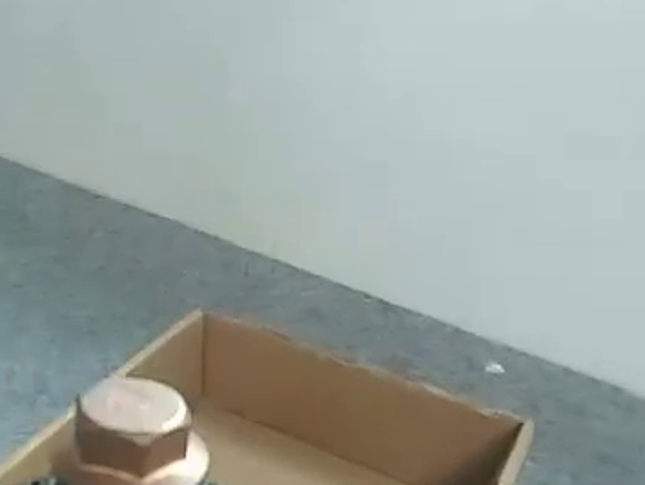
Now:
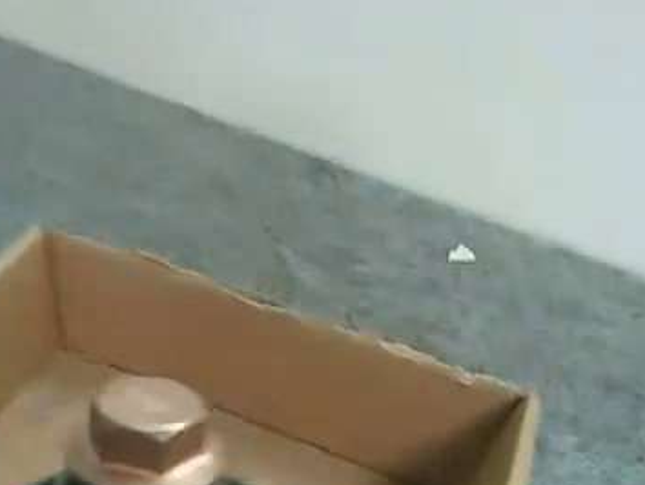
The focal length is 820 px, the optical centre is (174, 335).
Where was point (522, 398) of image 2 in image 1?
[520, 424]
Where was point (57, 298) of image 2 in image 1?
[204, 363]
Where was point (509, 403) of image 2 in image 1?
[512, 429]
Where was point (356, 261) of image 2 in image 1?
[414, 368]
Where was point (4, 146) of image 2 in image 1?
[156, 281]
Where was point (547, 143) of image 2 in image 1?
[556, 291]
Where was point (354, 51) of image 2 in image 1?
[414, 226]
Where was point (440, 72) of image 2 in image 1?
[476, 240]
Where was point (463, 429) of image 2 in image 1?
[483, 450]
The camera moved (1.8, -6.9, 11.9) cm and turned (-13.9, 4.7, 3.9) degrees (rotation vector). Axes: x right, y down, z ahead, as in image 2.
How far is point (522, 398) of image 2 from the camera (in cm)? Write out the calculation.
Same point in image 1: (520, 424)
Lens distortion: small
Corrected for the turn = (520, 424) rotated by (13.9, -4.7, -3.9) degrees = (443, 203)
Disparity in y = 203 − 398 = -195 px
Pixels from centre = 203 − 335 = -132 px
Depth = (focal length × move down − pixels from centre × move ahead) / disparity = (820 × (-6.9) − (-132) × 11.9) / (-195) = (-5658 − (-1570.8)) / (-195) = -4087.2 / (-195) = 21.0 cm
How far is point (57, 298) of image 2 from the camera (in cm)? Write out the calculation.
Same point in image 1: (204, 363)
Lens distortion: small
Corrected for the turn = (204, 363) rotated by (13.9, -4.7, -3.9) degrees = (131, 162)
Disparity in y = 162 − 298 = -136 px
Pixels from centre = 162 − 335 = -173 px
Depth = (focal length × move down − pixels from centre × move ahead) / disparity = (820 × (-6.9) − (-173) × 11.9) / (-136) = (-5658 − (-2058.7)) / (-136) = -3599.3 / (-136) = 26.5 cm
